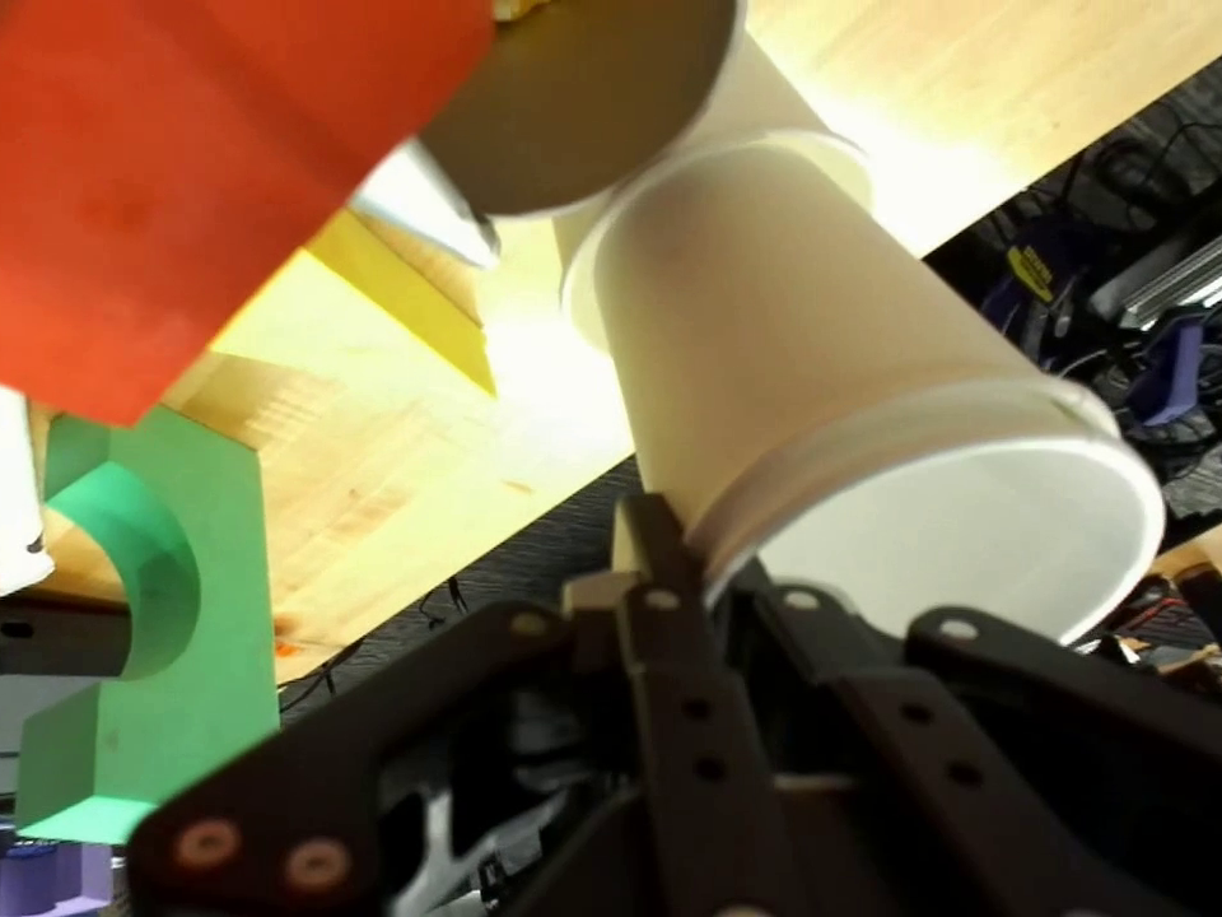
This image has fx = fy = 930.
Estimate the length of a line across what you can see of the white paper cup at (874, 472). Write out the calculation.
Real span ≈ 12.2 cm
Endpoints: (599, 238), (1067, 636)
Span in the image = √((1067 − 599)² + (636 − 238)²) = 614 px
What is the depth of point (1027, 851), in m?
0.07
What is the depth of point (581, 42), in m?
0.22
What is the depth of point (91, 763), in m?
0.26
